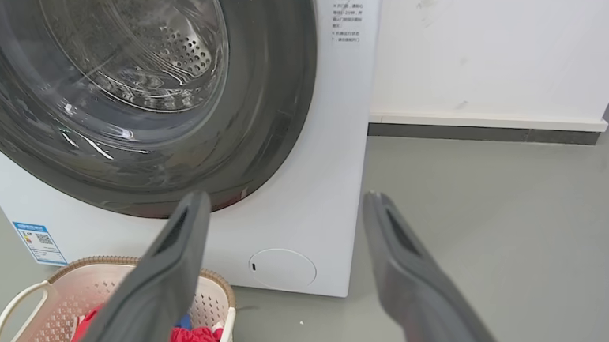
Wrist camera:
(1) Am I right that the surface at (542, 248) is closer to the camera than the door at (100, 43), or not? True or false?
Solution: False.
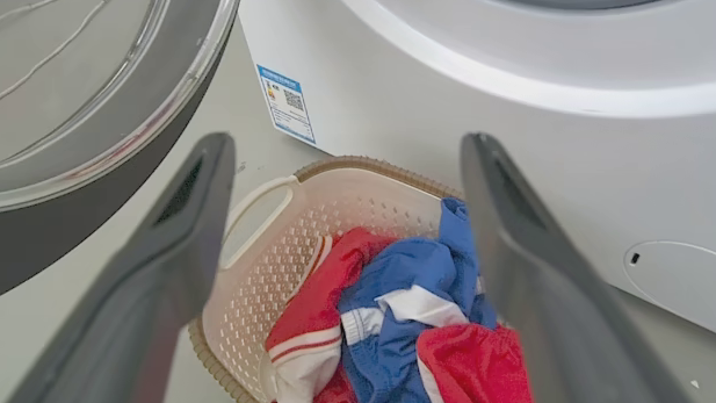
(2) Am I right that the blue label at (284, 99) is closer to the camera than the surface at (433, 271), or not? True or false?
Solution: False.
